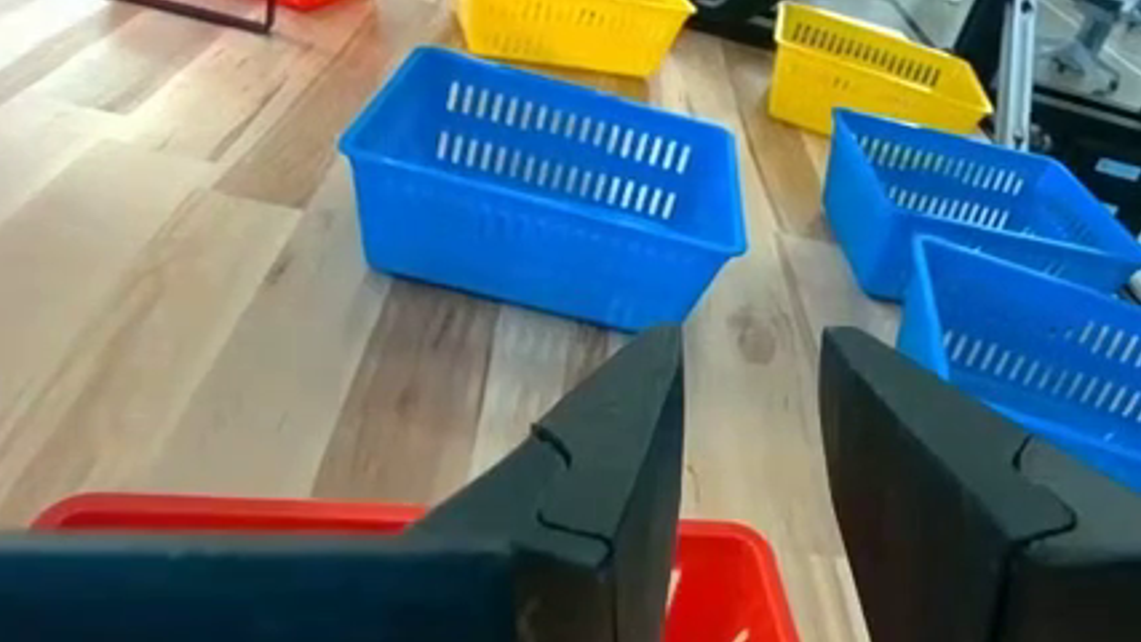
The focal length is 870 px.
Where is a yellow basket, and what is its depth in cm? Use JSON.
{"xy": [875, 86], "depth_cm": 62.3}
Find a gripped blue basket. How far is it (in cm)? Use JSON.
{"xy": [915, 180], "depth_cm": 53.2}
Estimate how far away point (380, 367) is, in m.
0.30
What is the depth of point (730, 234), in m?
0.35
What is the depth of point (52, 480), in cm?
23.4
